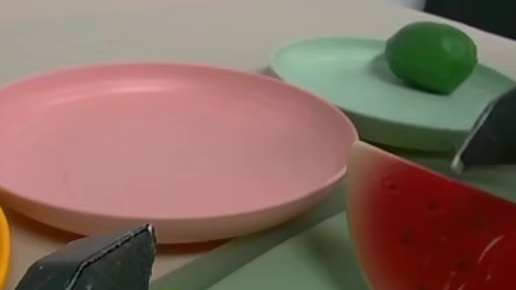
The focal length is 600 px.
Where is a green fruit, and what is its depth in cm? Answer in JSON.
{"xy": [432, 54], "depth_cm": 45.5}
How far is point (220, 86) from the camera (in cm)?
39.8
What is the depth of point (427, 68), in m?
0.46
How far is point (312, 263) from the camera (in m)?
0.26
